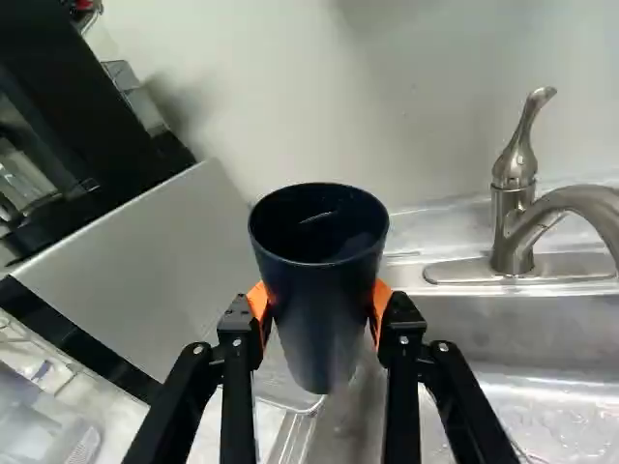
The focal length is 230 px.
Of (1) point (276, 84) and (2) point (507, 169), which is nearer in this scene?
(2) point (507, 169)

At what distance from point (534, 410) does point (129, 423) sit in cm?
71.4

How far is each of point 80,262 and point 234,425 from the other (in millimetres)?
323

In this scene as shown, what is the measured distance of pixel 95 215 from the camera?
31.5cm

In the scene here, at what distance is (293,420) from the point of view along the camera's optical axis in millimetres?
315

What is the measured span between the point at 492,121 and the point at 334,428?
21.09 inches

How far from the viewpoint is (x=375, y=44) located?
1.121 feet

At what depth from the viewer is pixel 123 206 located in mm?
325

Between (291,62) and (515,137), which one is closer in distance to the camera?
(515,137)

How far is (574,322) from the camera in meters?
0.329

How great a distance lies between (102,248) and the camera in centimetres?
29.7

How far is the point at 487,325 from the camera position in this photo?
1.269 ft

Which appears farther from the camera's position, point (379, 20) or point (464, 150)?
point (464, 150)

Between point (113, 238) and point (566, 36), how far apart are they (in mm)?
646

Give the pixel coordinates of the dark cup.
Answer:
(323, 291)

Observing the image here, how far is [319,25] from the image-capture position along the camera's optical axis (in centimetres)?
34.9

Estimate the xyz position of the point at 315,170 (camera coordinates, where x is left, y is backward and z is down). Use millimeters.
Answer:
(5, -499, -151)

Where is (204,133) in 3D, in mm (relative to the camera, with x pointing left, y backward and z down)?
(262, -532, -246)
